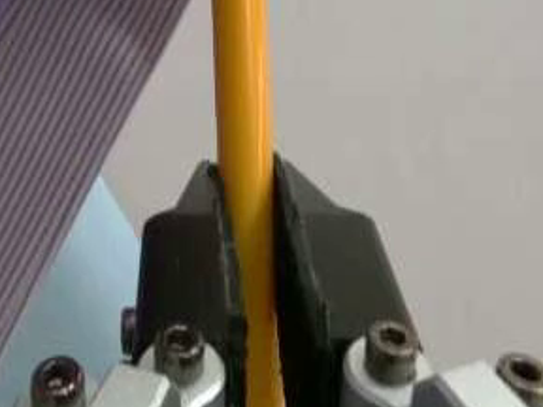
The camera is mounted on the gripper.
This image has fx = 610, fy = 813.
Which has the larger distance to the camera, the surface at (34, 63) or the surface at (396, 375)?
the surface at (34, 63)
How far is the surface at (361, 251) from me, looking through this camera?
4.3 inches
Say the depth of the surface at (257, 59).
4.9 inches
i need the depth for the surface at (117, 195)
22.1 inches
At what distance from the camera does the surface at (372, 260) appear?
4.3 inches
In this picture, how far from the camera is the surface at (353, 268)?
4.2 inches
